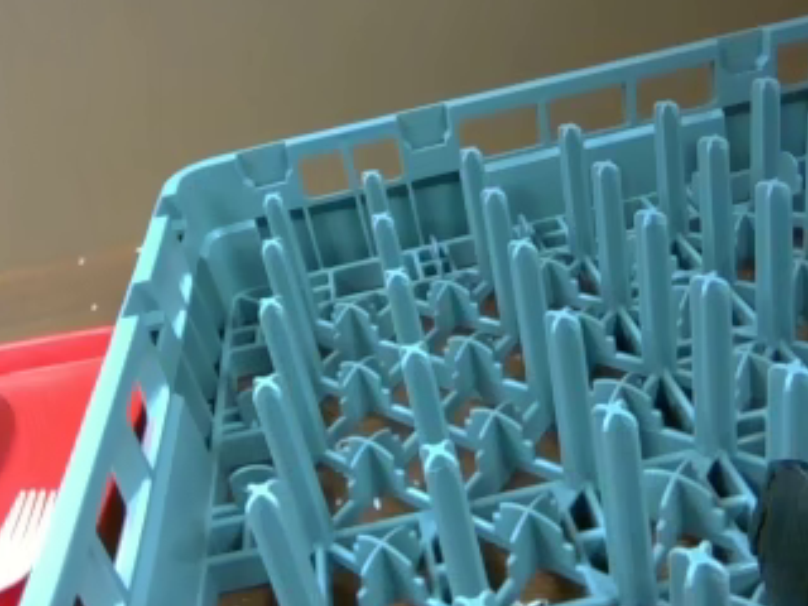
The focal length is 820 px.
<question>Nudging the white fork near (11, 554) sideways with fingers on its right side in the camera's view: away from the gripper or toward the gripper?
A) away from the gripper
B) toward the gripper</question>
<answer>A</answer>
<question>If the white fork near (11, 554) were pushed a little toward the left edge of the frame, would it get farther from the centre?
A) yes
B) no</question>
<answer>A</answer>
